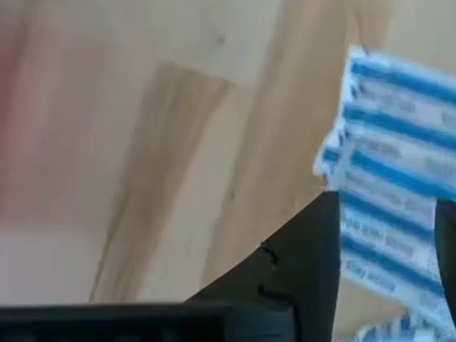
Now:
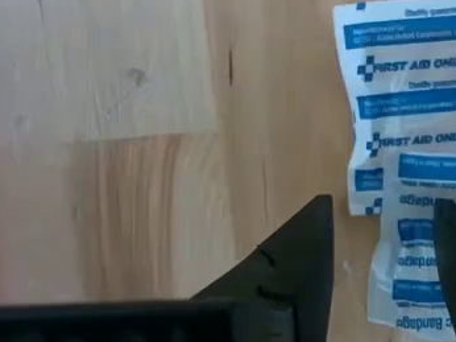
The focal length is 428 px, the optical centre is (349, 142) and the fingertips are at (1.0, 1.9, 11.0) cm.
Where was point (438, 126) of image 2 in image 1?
[385, 143]
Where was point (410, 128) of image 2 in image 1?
[368, 138]
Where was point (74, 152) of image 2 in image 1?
[158, 70]
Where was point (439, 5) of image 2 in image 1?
[412, 69]
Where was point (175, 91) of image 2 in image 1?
[239, 57]
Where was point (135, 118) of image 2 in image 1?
[208, 63]
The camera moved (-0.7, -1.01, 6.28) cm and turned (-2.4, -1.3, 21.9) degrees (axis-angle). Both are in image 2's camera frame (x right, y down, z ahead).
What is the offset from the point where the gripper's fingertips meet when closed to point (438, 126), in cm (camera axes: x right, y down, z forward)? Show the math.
In image 1: (385, 143)
Lens distortion: small
Corrected for the turn = (385, 143) rotated by (2.4, 1.3, -21.9) degrees = (389, 110)
Parallax in x = 389 − 438 = -49 px
Pixels from centre = 389 − 349 = 40 px
Depth = (focal length × move right − pixels from centre × move ahead) ÷ parallax = (428 × (-0.7) − 40 × 6.28) ÷ (-49) = (-299.6 − 251.2) ÷ (-49) = -550.8 ÷ (-49) = 11.2 cm
Right of the camera = (x − centre x) × depth ÷ focal length = (438 − 349) × 11.2 ÷ 428 = 2.3 cm
Down from the camera = (y − centre y) × depth ÷ focal length = (126 − 142) × 11.2 ÷ 428 = -0.4 cm
From the fingertips = (right, down, depth) − fingertips = (2.3, -0.4, 11.2) − (1.0, 1.9, 11.0) = (1.3, -2.3, 0.2) cm
Would the fingertips close on that exact spot? no
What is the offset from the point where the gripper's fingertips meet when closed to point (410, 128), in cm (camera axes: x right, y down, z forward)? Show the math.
In image 1: (368, 138)
Lens distortion: small
Corrected for the turn = (368, 138) rotated by (2.4, 1.3, -21.9) degrees = (371, 112)
Parallax in x = 371 − 410 = -39 px
Pixels from centre = 371 − 349 = 22 px
Depth = (focal length × move right − pixels from centre × move ahead) ÷ parallax = (428 × (-0.7) − 22 × 6.28) ÷ (-39) = (-299.6 − 138.16) ÷ (-39) = -437.76 ÷ (-39) = 11.2 cm
Right of the camera = (x − centre x) × depth ÷ focal length = (410 − 349) × 11.2 ÷ 428 = 1.6 cm
Down from the camera = (y − centre y) × depth ÷ focal length = (128 − 142) × 11.2 ÷ 428 = -0.4 cm
From the fingertips = (right, down, depth) − fingertips = (1.6, -0.4, 11.2) − (1.0, 1.9, 11.0) = (0.6, -2.3, 0.2) cm
Would the fingertips close on that exact spot? no
